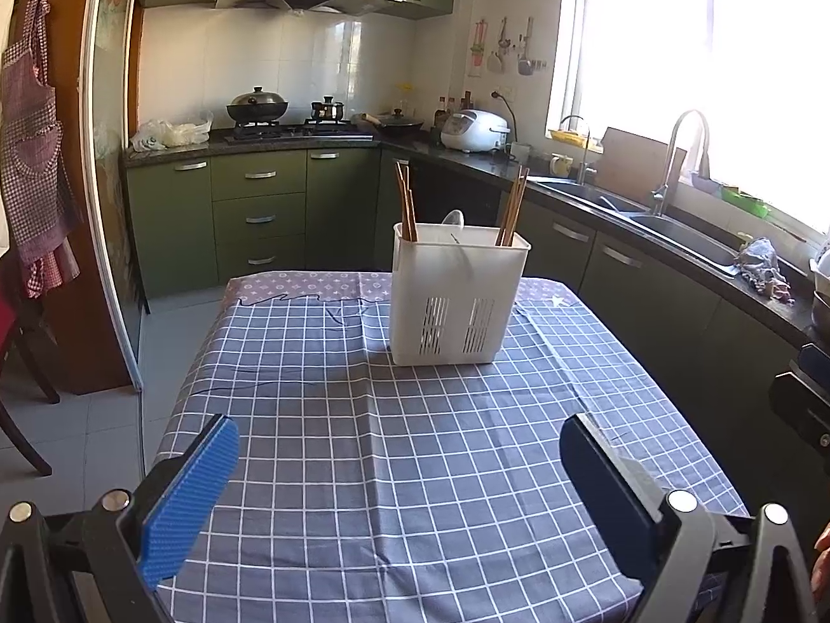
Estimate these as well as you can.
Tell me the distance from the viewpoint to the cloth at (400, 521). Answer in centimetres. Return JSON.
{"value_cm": 28.5}
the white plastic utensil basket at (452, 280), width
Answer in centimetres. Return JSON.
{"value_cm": 13.9}
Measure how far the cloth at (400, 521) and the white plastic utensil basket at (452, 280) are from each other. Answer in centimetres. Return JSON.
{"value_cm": 24.2}
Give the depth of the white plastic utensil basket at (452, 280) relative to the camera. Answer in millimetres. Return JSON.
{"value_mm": 406}
